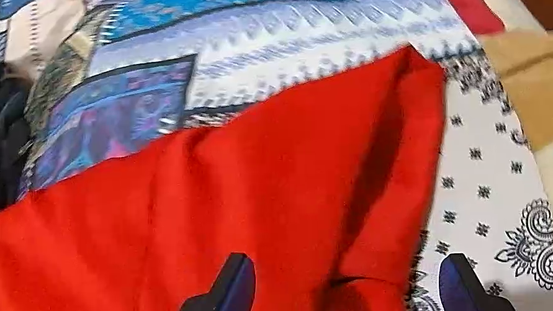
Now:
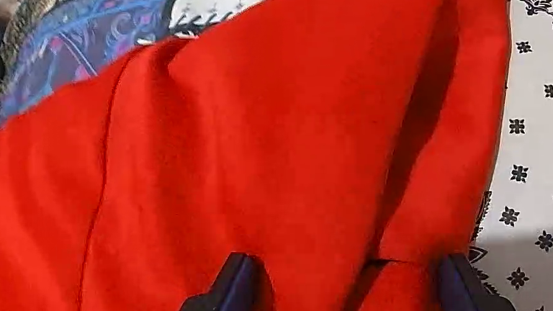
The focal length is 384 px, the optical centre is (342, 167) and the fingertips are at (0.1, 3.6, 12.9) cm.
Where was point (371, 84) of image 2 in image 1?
[336, 160]
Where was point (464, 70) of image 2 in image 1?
[407, 144]
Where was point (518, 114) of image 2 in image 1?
[448, 173]
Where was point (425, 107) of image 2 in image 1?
[376, 173]
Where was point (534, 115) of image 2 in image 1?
[461, 173]
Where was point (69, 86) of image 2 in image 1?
[113, 159]
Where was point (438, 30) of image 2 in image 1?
[386, 115]
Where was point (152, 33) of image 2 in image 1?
[173, 113]
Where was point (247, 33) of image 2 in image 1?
[250, 127]
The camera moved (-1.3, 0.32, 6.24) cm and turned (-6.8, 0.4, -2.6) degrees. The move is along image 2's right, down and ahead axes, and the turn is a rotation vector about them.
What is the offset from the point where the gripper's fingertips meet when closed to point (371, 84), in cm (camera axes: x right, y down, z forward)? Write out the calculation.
Match in image 1: (336, 160)
Lens distortion: small
Corrected for the turn = (336, 160) rotated by (6.8, -0.4, 2.6) degrees = (335, 114)
Shift in x = 335 - 371 = -36 px
Pixels from centre = 335 - 342 = -7 px
Depth = (focal length · move right - pixels from centre · move ahead) / shift = (384 · (-1.3) - (-7) · 6.24) / (-36) = (-499.2 - (-43.68)) / (-36) = -455.52 / (-36) = 12.7 cm
Right of the camera = (x - centre x) · depth / focal length = (371 - 342) · 12.7 / 384 = 1.0 cm
Down from the camera = (y - centre y) · depth / focal length = (84 - 167) · 12.7 / 384 = -2.7 cm
Offset = (right, down, depth) - fingertips = (1.0, -2.7, 12.7) - (0.1, 3.6, 12.9) = (0.9, -6.3, -0.2) cm
Would closing now pinch that exact spot? no
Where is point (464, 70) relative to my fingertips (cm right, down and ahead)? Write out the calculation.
Match in image 1: (407, 144)
Lens distortion: too large to triangulate
Depth by eye ≈ 14.2 cm
Right of the camera ≈ 4.8 cm
Down from the camera ≈ -3.8 cm
Offset = (right, down, depth) - fingertips = (4.8, -3.8, 14.2) - (0.1, 3.6, 12.9) = (4.7, -7.4, 1.3) cm
Would closing now pinch that exact spot? no
